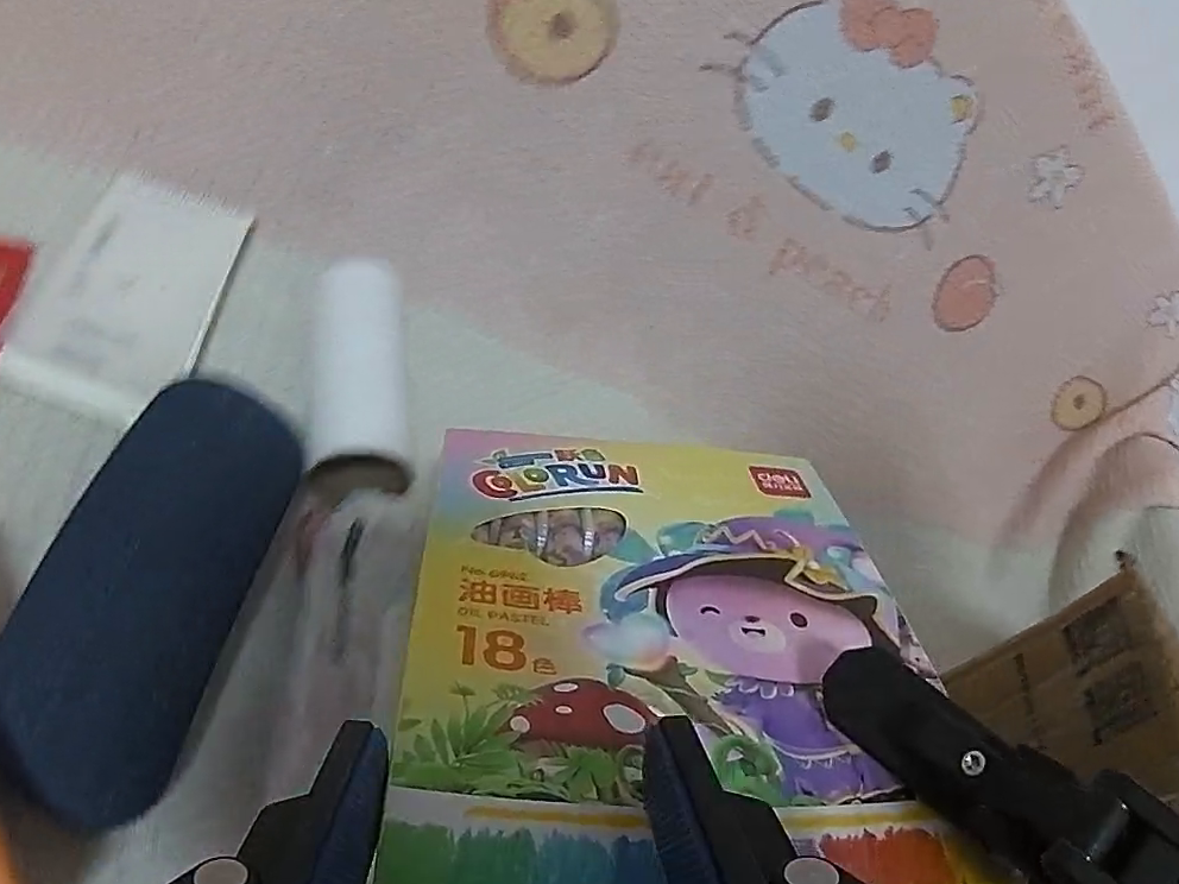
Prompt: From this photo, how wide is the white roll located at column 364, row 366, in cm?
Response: about 3.6 cm

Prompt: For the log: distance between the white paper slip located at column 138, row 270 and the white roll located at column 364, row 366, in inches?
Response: about 4.3 in

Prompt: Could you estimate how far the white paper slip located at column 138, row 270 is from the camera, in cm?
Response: about 25.6 cm

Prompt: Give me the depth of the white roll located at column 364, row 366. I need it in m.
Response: about 0.268 m

